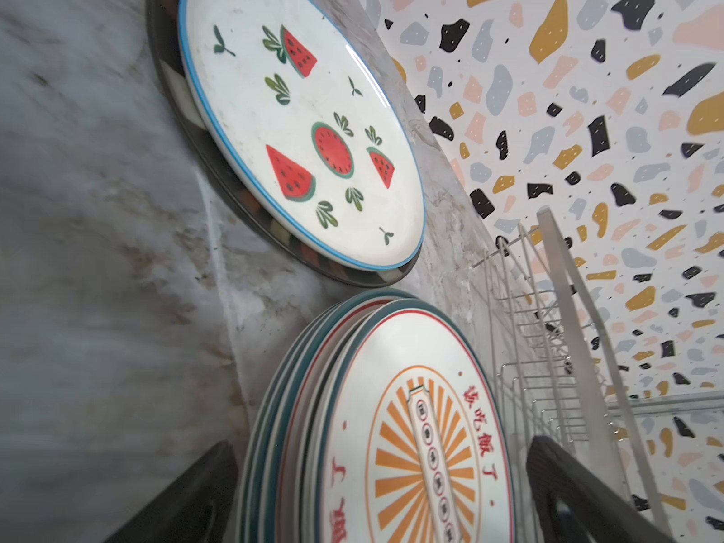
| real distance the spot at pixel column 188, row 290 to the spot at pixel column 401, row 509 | 14.2 centimeters |
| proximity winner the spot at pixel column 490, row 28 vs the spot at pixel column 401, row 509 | the spot at pixel column 401, row 509 |
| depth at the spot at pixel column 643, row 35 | 38.0 centimeters |
